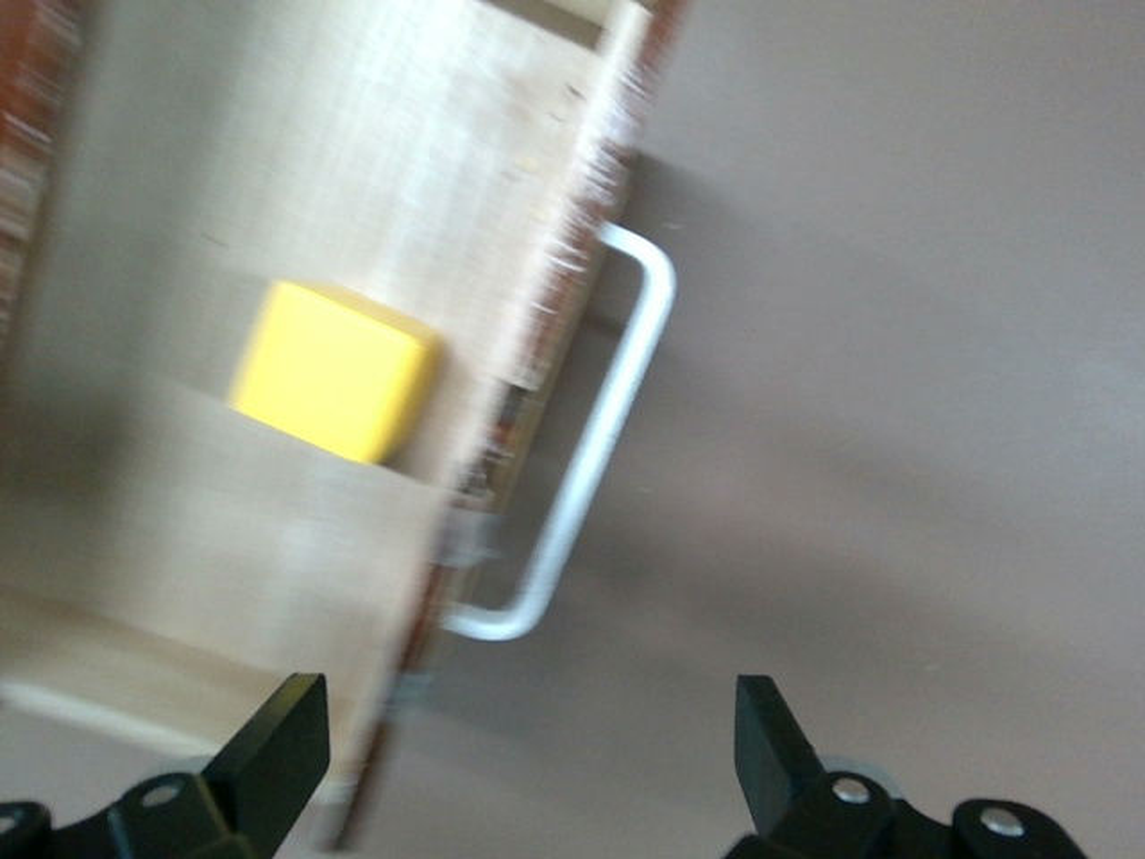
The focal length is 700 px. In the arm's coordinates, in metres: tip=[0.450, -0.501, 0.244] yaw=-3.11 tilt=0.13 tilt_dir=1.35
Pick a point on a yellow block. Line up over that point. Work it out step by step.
Yellow block: at (335, 371)
Spot straight below the gripper: (565, 504)
Gap right in the image: about -0.075 m
Gap up in the image: about 0.068 m
Image right, in the arm's axes = (cos(yaw), sin(yaw)) = (cos(-3.11), sin(-3.11)) = (-1.000, -0.032)
Image up, in the arm's axes = (-sin(yaw), cos(yaw)) = (0.032, -1.000)
Move = gap right * image right + gap up * image up = -0.075 * (-1.000, -0.032) + 0.068 * (0.032, -1.000) = (0.077, -0.066) m
Goal = tip + move = (0.450, -0.501) + (0.077, -0.066) = (0.527, -0.567) m
Distance to move = sqrt(0.077^2 + (-0.066)^2) = 0.101 m
Lined up before moving (within 0.02 m)? 0.101 >= 0.02, so no
